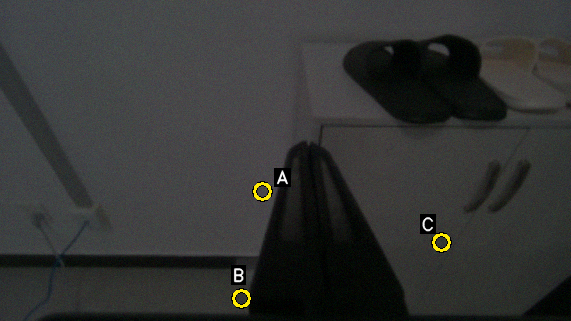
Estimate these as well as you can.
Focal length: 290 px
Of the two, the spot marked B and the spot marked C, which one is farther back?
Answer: spot marked B
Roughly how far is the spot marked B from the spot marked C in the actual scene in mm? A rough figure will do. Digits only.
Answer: 609
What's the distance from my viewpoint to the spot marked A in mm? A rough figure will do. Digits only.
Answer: 721
